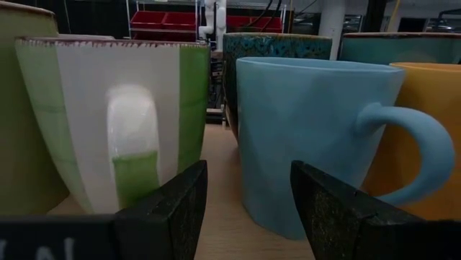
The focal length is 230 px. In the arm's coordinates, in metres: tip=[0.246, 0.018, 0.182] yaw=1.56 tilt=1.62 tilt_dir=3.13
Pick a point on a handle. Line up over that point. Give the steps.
Handle: pixel (431, 136)
Spot straight below the gripper: (247, 256)
Offset right in the image ≈ 0.054 m
Offset up in the image ≈ -0.026 m (measured in the arm's xy plane; from this camera angle, the point appears above the landing spot)
Image right, in the arm's axes = (cos(yaw), sin(yaw)) = (cos(1.56), sin(1.56)) = (0.011, 1.000)
Image up, in the arm's axes = (-sin(yaw), cos(yaw)) = (-1.000, 0.011)
Move = offset right × image right + offset up × image up = 0.054 × (0.011, 1.000) + (-0.026) × (-1.000, 0.011) = (0.027, 0.054) m
New position = tip + move = (0.246, 0.018) + (0.027, 0.054) = (0.273, 0.072) m
Distance to move = √(0.027² + 0.054²) = 0.060 m
Already lined up (within 0.02 m)? 0.060 ≥ 0.02, so no
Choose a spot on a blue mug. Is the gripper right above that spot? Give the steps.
Blue mug: pixel (318, 110)
Spot straight below the gripper: (247, 256)
Offset right in the image ≈ 0.025 m
Offset up in the image ≈ -0.001 m
Image right, in the arm's axes = (cos(yaw), sin(yaw)) = (cos(1.56), sin(1.56)) = (0.011, 1.000)
Image up, in the arm's axes = (-sin(yaw), cos(yaw)) = (-1.000, 0.011)
Move = offset right × image right + offset up × image up = 0.025 × (0.011, 1.000) + (-0.001) × (-1.000, 0.011) = (0.001, 0.025) m
New position = tip + move = (0.246, 0.018) + (0.001, 0.025) = (0.247, 0.043) m
Distance to move = √(0.001² + 0.025²) = 0.025 m
Lined up (within 0.02 m)? 0.025 ≥ 0.02, so no
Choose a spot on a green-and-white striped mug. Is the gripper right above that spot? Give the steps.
Green-and-white striped mug: pixel (153, 87)
Spot straight below the gripper: (247, 256)
Offset right in the image ≈ -0.043 m
Offset up in the image ≈ -0.007 m (measured in the arm's xy plane; from this camera angle, the point appears above the landing spot)
Image right, in the arm's axes = (cos(yaw), sin(yaw)) = (cos(1.56), sin(1.56)) = (0.011, 1.000)
Image up, in the arm's axes = (-sin(yaw), cos(yaw)) = (-1.000, 0.011)
Move = offset right × image right + offset up × image up = -0.043 × (0.011, 1.000) + (-0.007) × (-1.000, 0.011) = (0.007, -0.043) m
New position = tip + move = (0.246, 0.018) + (0.007, -0.043) = (0.253, -0.025) m
Distance to move = √(0.007² + (-0.043)²) = 0.044 m
Lined up (within 0.02 m)? 0.044 ≥ 0.02, so no
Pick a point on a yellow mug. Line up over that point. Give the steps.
Yellow mug: pixel (429, 94)
Spot straight below the gripper: (247, 256)
Offset right in the image ≈ 0.093 m
Offset up in the image ≈ 0.023 m
Image right, in the arm's axes = (cos(yaw), sin(yaw)) = (cos(1.56), sin(1.56)) = (0.011, 1.000)
Image up, in the arm's axes = (-sin(yaw), cos(yaw)) = (-1.000, 0.011)
Move = offset right × image right + offset up × image up = 0.093 × (0.011, 1.000) + 0.023 × (-1.000, 0.011) = (-0.022, 0.093) m
New position = tip + move = (0.246, 0.018) + (-0.022, 0.093) = (0.224, 0.111) m
Distance to move = √((-0.022)² + 0.093²) = 0.096 m
Already lined up (within 0.02 m)? 0.096 ≥ 0.02, so no
